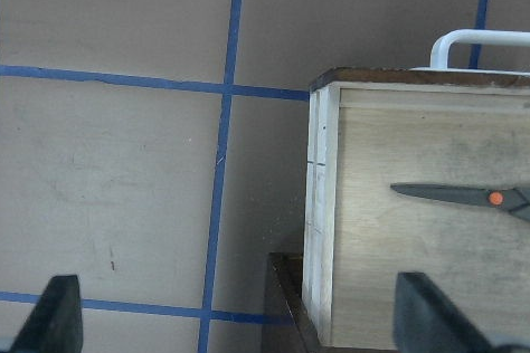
Query: I need to line up with the scissors. How far sideways?
1: left by 23.8 cm 2: right by 23.8 cm
Result: 2
Query: How far away along the pointing direction is the scissors from the gripper fingertips?
1: 24.6 cm 2: 36.2 cm 3: 16.7 cm
Result: 1
